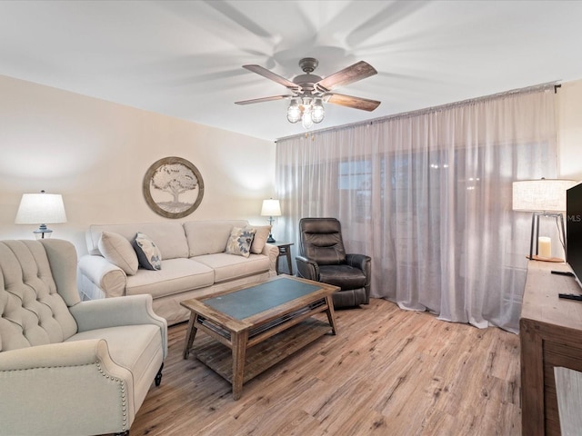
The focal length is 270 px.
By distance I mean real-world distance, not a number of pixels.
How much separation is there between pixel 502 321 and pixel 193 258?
3522 mm

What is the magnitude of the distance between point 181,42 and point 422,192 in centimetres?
283

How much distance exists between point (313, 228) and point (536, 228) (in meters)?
2.37

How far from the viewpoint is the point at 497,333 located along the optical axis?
2619 mm

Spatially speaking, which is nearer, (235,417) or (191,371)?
(235,417)

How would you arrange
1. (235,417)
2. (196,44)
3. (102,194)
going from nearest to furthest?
(235,417) → (196,44) → (102,194)

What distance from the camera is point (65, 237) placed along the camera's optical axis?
2.90 m

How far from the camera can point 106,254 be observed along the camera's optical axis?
2580mm

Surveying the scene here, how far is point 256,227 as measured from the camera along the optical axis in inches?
154

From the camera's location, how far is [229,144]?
4320mm

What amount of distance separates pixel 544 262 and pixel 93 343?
326cm

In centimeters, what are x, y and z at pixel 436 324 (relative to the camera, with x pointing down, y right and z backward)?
(113, 155, -286)

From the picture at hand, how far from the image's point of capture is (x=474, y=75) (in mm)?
2352

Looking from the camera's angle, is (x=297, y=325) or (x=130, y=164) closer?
(x=297, y=325)

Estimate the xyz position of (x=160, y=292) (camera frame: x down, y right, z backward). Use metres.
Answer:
(0.72, -1.27, -2.61)

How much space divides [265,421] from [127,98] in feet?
11.0

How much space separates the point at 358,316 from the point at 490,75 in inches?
104

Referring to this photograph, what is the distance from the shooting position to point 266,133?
438 cm

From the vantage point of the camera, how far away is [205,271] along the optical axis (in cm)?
300

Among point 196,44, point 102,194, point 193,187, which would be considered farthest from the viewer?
point 193,187

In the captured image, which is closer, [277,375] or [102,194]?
[277,375]

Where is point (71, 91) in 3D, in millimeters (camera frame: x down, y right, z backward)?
(-1335, -2312, -2832)

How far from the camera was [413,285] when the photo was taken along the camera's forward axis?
3295mm
